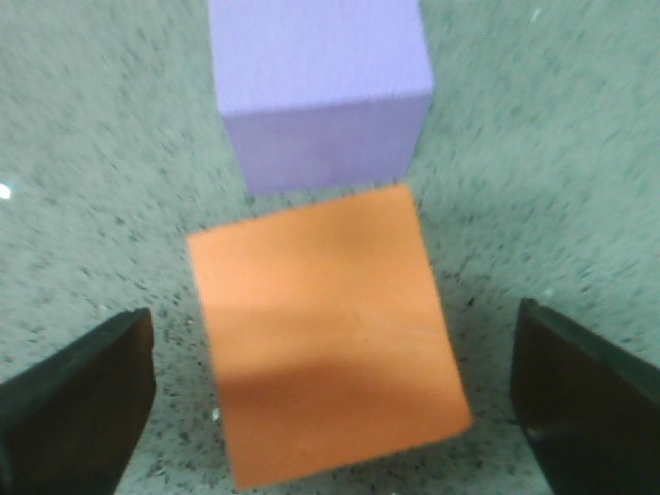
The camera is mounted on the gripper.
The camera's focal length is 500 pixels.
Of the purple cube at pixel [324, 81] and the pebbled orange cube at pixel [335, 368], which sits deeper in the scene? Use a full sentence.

Between the purple cube at pixel [324, 81] and the pebbled orange cube at pixel [335, 368], the object deeper in the scene is the purple cube.

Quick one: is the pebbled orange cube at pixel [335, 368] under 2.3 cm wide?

No.

